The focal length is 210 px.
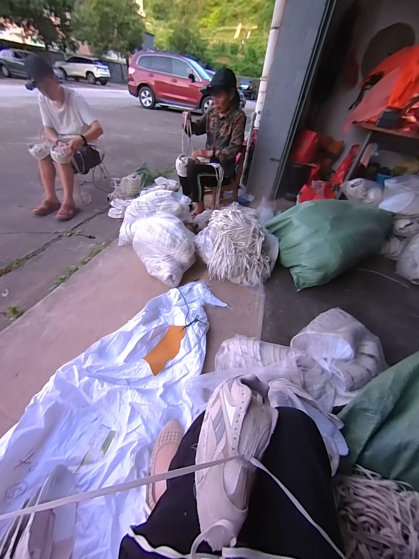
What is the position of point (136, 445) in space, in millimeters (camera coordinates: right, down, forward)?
(-237, 537, 684)

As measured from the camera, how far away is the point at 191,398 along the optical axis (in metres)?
0.698

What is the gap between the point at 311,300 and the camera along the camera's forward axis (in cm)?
131.3

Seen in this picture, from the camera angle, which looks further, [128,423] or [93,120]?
[93,120]

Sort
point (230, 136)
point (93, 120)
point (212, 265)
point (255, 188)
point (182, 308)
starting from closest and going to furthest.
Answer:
point (182, 308)
point (212, 265)
point (230, 136)
point (93, 120)
point (255, 188)

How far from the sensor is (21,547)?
459 millimetres

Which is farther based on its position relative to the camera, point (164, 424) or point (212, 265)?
point (212, 265)

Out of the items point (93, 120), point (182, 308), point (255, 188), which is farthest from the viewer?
point (255, 188)

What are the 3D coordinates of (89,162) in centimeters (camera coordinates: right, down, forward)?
(-122.6, -119.8, 216.2)

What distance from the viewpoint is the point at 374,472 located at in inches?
24.57

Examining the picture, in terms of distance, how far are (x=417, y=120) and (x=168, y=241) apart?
7.517 feet

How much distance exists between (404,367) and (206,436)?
0.741 meters

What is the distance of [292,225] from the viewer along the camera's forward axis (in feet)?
4.453

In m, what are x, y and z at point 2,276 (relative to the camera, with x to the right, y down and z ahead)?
(-1.341, -0.017, 1.371)

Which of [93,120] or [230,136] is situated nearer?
[230,136]

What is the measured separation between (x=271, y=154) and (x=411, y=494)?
2567 mm

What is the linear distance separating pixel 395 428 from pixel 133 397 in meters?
0.846

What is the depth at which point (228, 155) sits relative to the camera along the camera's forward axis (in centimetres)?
178.0

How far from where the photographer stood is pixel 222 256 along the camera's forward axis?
1.288 metres

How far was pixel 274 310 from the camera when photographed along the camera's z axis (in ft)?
4.039

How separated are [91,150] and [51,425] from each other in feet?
7.688

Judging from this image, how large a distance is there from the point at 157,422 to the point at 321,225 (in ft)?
4.253

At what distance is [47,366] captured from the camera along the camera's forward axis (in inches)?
36.19
